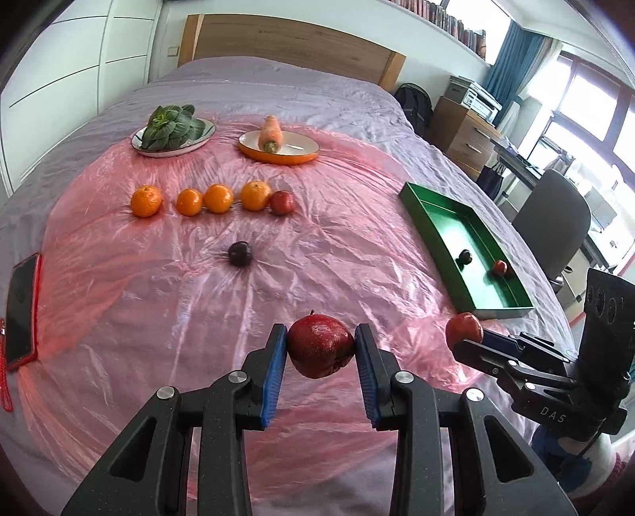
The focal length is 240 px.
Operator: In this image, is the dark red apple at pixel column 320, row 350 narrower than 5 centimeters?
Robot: Yes.
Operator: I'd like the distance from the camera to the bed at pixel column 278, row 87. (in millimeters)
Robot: I'd say 874 millimeters.
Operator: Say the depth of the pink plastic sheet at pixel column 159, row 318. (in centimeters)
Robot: I'd say 18 centimeters.
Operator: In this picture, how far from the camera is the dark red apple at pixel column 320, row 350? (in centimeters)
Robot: 11 centimeters.
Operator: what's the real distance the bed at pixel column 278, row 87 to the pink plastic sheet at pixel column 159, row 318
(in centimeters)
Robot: It's about 111 centimeters.
